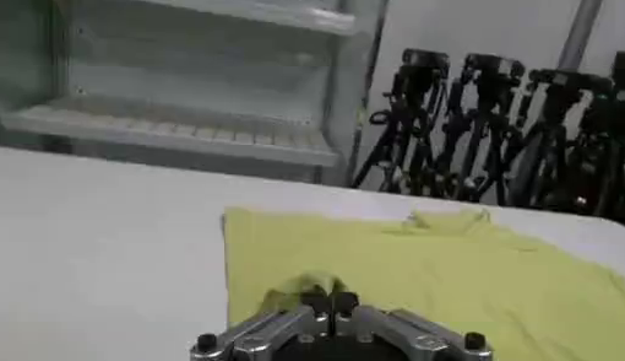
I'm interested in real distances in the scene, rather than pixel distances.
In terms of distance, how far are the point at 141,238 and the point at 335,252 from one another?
0.224 metres

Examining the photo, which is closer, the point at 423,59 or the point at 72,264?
the point at 72,264

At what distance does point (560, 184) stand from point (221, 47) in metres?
1.279

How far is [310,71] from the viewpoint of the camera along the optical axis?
148.2 cm

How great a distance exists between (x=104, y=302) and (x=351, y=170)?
0.821m

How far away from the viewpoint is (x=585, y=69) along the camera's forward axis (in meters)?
1.874

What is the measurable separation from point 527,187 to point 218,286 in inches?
55.71

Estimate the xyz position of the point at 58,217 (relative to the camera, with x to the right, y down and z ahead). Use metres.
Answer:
(-0.293, 0.043, 0.455)

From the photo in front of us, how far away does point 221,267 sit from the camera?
418 mm

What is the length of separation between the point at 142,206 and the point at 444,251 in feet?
1.328

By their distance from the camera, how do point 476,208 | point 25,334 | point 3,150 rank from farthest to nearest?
point 476,208
point 3,150
point 25,334

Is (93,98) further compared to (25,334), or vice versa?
(93,98)

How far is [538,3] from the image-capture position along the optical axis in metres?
1.757

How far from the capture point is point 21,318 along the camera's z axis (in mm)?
300

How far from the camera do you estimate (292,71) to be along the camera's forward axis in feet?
4.838

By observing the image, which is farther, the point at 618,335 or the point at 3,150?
the point at 3,150

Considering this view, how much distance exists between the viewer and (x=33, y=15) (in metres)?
1.204

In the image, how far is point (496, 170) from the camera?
152.6cm

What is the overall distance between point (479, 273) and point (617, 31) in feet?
6.277

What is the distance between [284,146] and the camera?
1186 millimetres

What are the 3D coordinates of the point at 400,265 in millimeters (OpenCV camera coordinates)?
(105, 102, 483)

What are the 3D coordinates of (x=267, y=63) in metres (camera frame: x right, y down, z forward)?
(-0.160, -0.414, 1.454)

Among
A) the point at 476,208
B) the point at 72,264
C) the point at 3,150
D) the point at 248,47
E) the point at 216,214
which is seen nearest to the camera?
the point at 72,264
